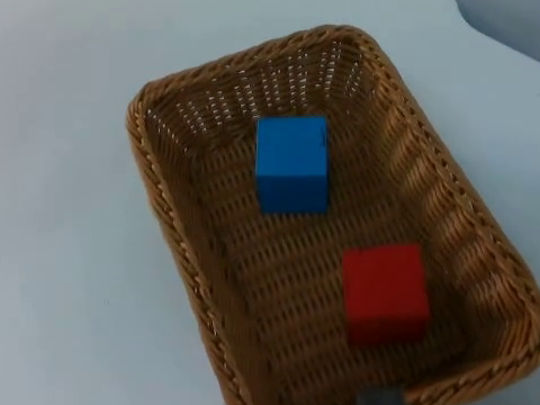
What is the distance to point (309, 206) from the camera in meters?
0.496

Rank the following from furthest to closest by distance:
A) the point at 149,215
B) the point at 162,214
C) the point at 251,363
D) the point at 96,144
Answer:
1. the point at 96,144
2. the point at 149,215
3. the point at 162,214
4. the point at 251,363

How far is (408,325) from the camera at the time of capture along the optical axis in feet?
1.375

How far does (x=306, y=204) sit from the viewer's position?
1.618ft

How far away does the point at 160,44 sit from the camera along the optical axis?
24.38 inches

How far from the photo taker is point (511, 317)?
1.369 feet

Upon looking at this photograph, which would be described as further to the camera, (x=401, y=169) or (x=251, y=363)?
(x=401, y=169)

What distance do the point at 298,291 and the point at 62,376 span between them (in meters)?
0.170

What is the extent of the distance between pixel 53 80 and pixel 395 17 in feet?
0.991

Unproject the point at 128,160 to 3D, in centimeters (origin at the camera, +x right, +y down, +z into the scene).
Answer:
(-11.3, -3.3, 55.6)

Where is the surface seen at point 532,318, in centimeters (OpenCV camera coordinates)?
(15.4, 6.8, 39.8)

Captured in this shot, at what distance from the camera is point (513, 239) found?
0.496 m

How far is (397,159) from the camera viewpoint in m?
0.500

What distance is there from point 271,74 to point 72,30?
21.6 cm

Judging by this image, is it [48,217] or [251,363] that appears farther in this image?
[48,217]

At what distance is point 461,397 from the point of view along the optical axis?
37.6cm

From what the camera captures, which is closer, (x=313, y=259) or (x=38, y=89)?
(x=313, y=259)

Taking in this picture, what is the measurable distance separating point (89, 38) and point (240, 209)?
23.5 cm

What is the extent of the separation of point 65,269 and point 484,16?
423mm

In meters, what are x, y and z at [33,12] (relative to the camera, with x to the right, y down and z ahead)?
(-0.215, -0.172, 0.649)

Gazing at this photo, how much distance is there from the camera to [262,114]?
544 millimetres

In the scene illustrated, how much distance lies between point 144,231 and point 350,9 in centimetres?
27.7

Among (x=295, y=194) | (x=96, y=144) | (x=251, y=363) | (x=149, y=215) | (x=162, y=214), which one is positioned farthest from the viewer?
(x=96, y=144)
